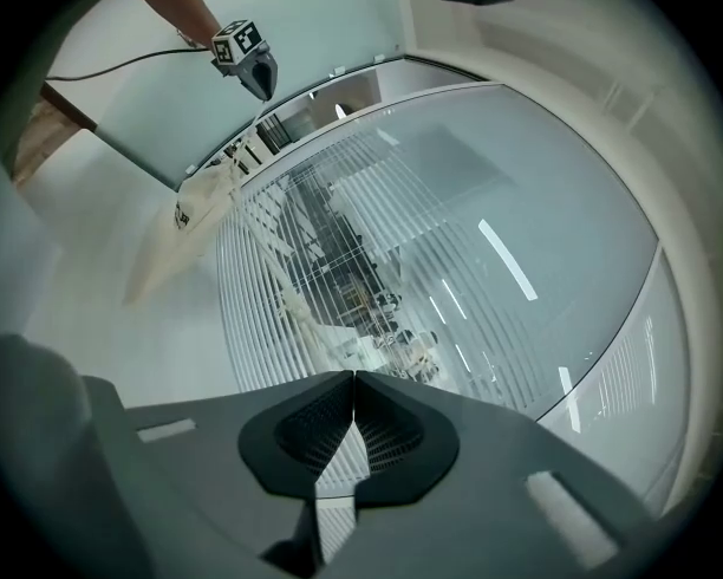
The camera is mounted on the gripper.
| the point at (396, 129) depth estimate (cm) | 51 |
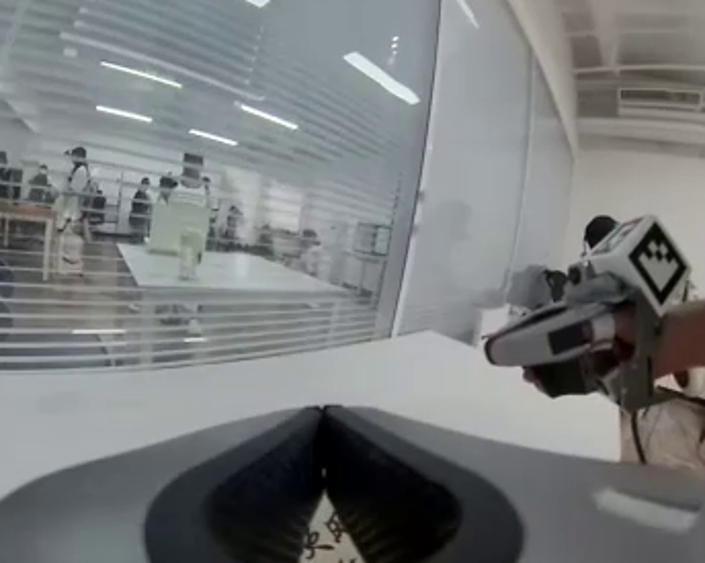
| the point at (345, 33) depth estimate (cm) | 56 |
